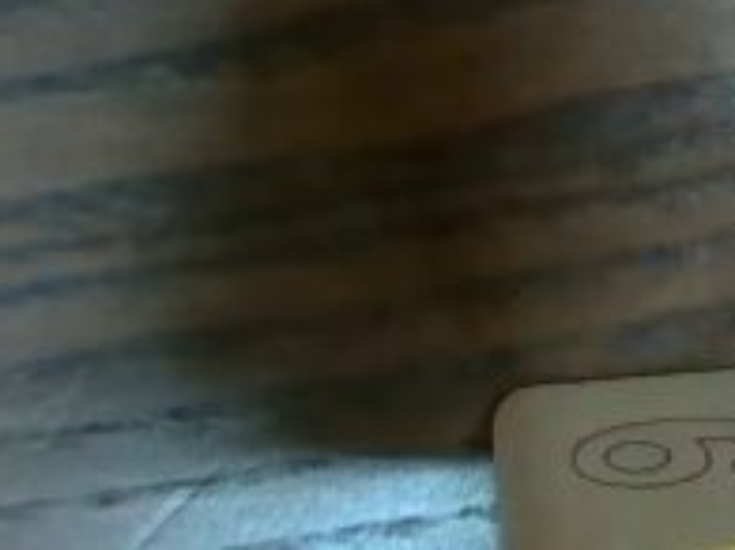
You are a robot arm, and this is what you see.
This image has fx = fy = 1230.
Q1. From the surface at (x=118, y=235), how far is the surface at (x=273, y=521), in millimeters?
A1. 30 mm.

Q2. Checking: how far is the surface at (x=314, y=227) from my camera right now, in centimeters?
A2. 11 cm.

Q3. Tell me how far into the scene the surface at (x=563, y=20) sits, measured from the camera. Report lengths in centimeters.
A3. 10 cm.

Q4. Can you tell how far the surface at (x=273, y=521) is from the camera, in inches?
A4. 5 in.

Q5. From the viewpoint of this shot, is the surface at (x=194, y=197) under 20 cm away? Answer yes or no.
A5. Yes.

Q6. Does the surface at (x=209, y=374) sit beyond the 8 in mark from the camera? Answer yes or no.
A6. No.

